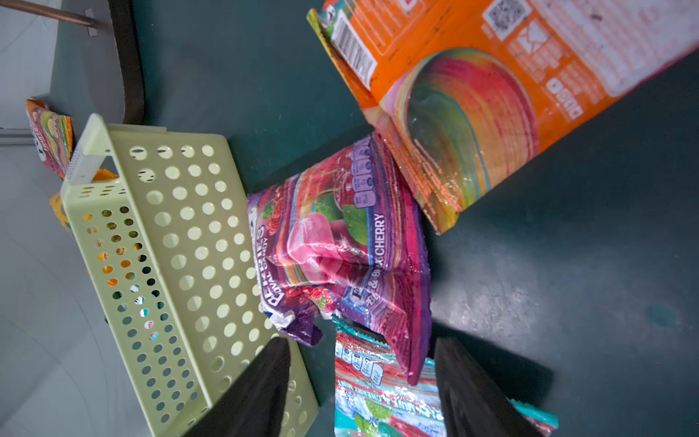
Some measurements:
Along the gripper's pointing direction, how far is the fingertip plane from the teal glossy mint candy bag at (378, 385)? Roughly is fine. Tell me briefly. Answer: 4 centimeters along the approach axis.
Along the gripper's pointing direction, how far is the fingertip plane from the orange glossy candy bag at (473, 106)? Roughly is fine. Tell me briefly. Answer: 5 centimeters along the approach axis.
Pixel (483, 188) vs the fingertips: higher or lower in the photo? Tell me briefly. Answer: In the photo, pixel (483, 188) appears higher than the fingertips.
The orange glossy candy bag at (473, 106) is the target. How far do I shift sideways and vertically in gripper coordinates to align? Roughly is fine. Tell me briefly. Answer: The gripper should go 5 centimeters right and 8 centimeters up.
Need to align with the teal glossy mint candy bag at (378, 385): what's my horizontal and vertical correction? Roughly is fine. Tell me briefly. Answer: Approximately 1 centimeter right and 8 centimeters down.
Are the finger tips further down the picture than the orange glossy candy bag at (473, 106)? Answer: Yes.
